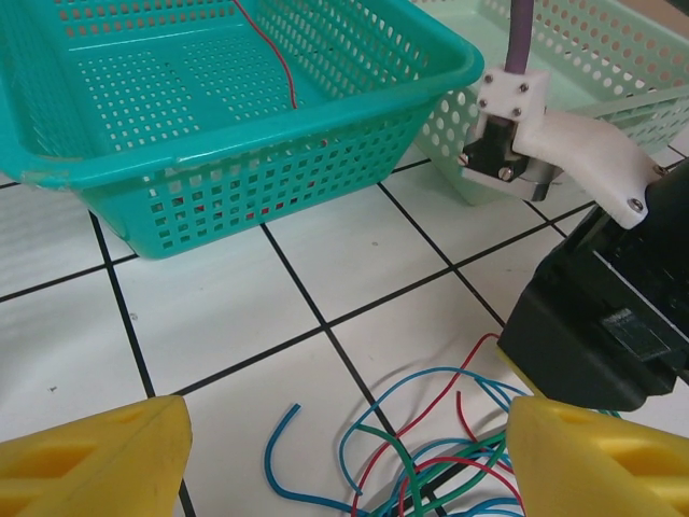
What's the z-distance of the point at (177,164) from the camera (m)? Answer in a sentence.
It's about 0.176 m away.
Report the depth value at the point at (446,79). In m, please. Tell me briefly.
Around 0.238 m.
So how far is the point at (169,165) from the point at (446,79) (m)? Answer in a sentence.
My estimate is 0.157 m.
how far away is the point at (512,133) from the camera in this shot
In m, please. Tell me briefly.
0.165 m or so.
